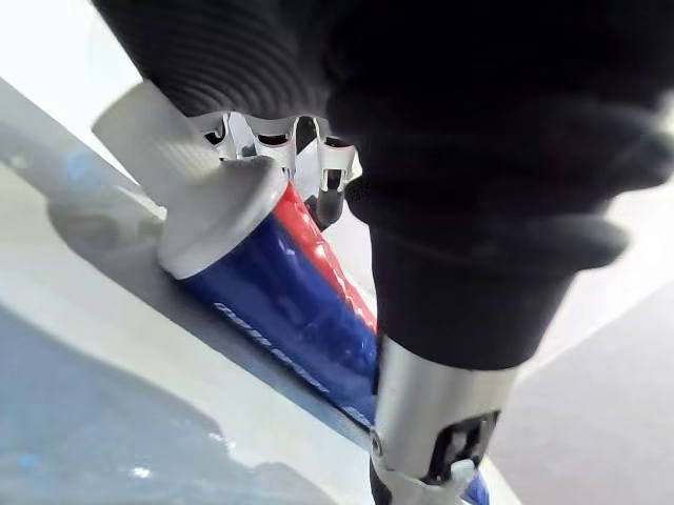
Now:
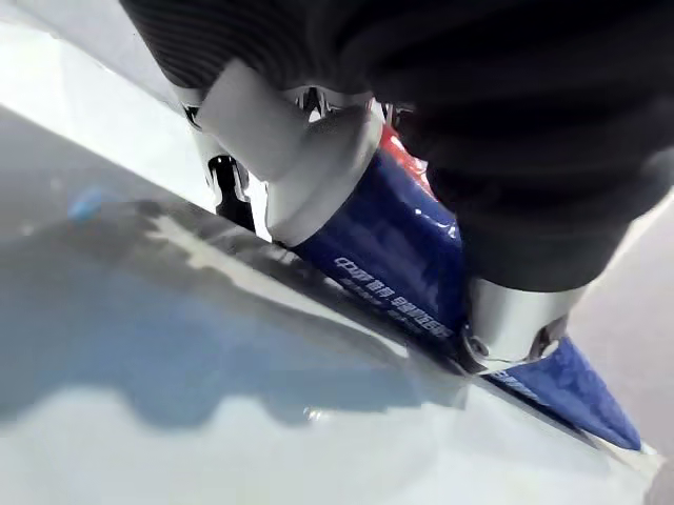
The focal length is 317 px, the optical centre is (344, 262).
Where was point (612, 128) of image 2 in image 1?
on the gripper
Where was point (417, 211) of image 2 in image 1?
moved
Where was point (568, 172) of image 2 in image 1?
on the gripper
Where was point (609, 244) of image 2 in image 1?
on the gripper
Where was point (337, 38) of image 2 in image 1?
on the gripper
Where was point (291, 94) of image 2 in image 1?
on the gripper
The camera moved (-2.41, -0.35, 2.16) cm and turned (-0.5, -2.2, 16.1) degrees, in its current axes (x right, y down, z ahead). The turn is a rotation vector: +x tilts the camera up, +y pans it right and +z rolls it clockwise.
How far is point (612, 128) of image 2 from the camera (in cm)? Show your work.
In image 1: it moves with the camera, so can't triangulate
Depth ≈ 4.1 cm
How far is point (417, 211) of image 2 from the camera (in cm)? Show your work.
In image 1: it moved, so can't triangulate
Depth ≈ 9.1 cm
